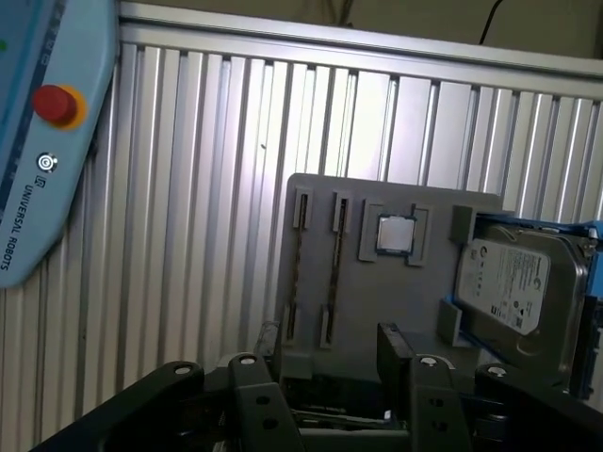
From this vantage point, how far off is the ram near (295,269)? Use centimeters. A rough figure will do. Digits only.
36

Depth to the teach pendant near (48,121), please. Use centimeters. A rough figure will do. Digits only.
32

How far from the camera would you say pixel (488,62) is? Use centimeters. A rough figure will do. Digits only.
35

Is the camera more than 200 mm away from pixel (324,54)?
Yes.

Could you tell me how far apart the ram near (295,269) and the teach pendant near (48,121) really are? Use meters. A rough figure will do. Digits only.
0.25

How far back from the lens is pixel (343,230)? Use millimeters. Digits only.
341

